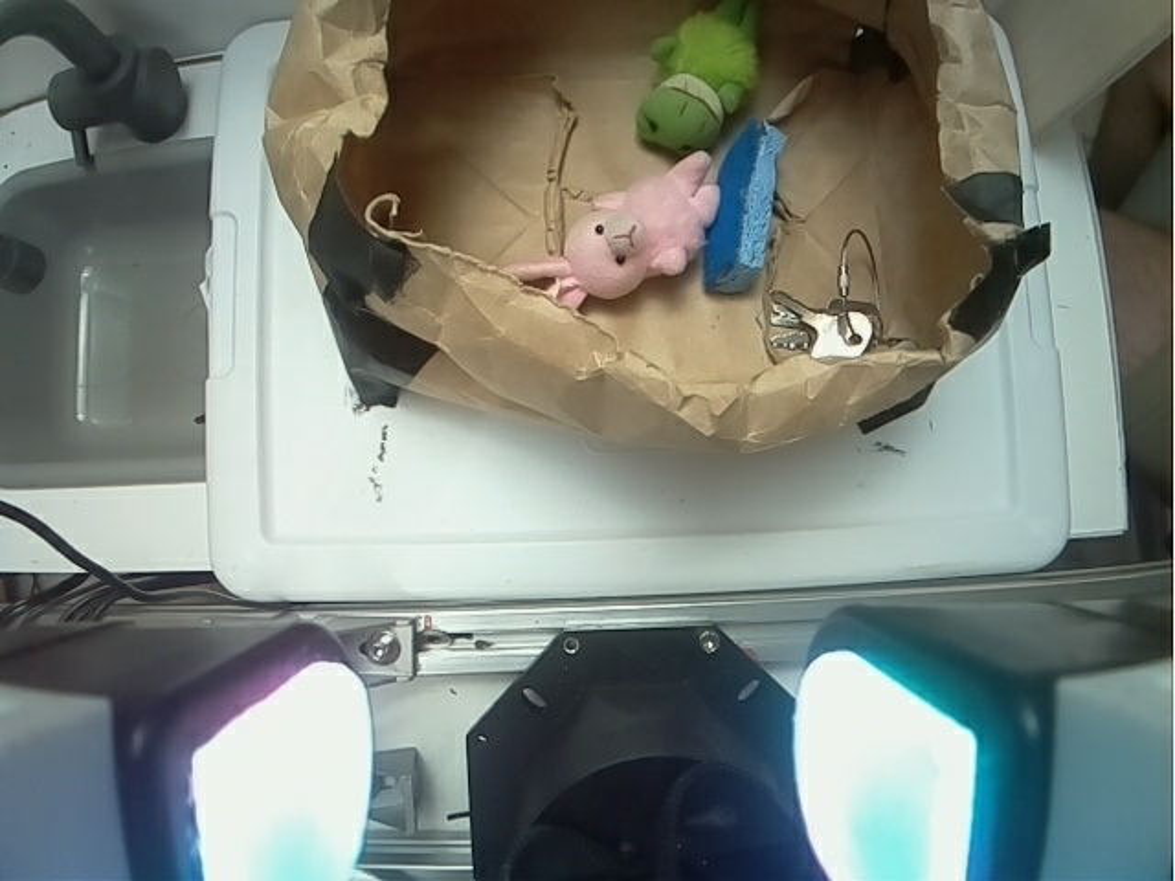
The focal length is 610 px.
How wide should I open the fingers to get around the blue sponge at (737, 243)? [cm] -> 2.4
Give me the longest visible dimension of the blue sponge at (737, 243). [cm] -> 7.9
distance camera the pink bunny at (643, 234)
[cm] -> 26.2
